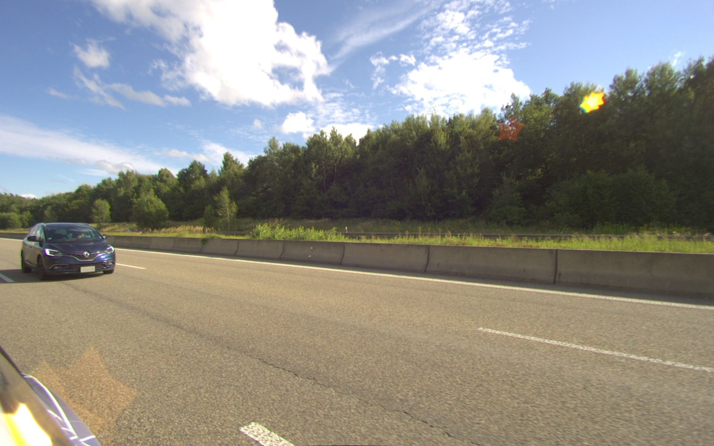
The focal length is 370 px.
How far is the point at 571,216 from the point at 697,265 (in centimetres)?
3246

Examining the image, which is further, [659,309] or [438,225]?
[438,225]

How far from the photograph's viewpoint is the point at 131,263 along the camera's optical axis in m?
16.1

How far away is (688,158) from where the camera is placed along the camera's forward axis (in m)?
32.8

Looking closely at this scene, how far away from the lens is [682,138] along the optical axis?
112 feet

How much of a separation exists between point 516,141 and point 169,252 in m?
42.0

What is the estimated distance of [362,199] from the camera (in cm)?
5676

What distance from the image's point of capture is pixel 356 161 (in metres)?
69.4

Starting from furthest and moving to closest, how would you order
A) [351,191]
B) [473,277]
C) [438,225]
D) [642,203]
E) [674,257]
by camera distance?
[351,191] → [438,225] → [642,203] → [473,277] → [674,257]

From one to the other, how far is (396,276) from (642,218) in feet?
105

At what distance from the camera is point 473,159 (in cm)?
4698

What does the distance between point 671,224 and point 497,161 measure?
72.7ft

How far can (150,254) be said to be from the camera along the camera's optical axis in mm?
21815

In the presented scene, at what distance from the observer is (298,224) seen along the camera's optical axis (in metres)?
59.6

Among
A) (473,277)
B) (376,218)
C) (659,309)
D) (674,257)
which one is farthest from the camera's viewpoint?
(376,218)

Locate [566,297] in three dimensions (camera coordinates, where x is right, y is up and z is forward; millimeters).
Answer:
(4321, -1482, 7464)

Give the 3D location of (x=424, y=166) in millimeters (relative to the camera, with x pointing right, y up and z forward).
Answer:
(10364, 7579, 52485)

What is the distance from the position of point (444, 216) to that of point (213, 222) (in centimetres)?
3956

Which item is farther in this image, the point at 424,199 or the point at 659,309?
the point at 424,199

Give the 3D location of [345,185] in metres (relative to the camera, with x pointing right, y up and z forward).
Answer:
(-1.10, 6.53, 68.20)

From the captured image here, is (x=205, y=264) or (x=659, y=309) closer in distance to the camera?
(x=659, y=309)

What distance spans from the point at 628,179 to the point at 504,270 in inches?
1227

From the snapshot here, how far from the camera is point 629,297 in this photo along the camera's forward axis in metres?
7.27
